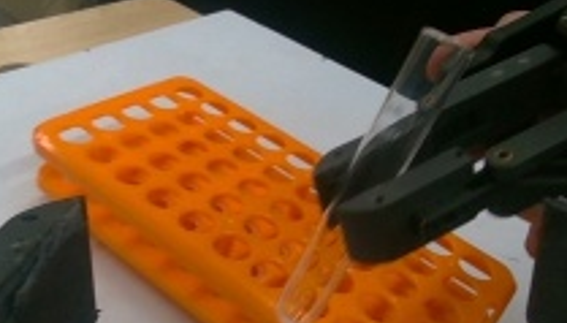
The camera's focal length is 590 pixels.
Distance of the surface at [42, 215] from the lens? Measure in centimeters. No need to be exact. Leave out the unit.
9
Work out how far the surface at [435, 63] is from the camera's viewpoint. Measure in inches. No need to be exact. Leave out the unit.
6
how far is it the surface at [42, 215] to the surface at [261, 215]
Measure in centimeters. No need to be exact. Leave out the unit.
21
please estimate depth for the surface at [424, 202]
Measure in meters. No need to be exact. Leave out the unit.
0.16
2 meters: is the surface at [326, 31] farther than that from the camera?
Nope.
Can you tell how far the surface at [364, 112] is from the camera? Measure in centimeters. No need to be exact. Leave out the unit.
52
